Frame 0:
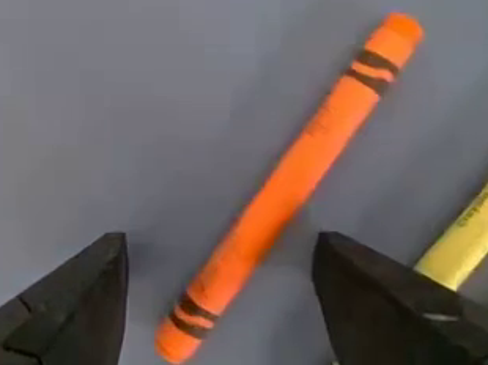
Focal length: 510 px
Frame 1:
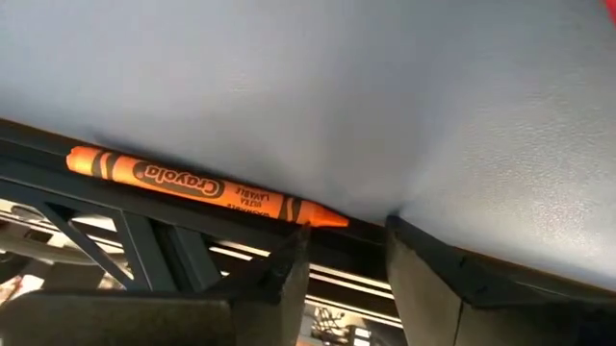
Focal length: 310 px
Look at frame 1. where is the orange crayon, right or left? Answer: Left
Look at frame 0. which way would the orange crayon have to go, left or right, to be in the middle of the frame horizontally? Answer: Left
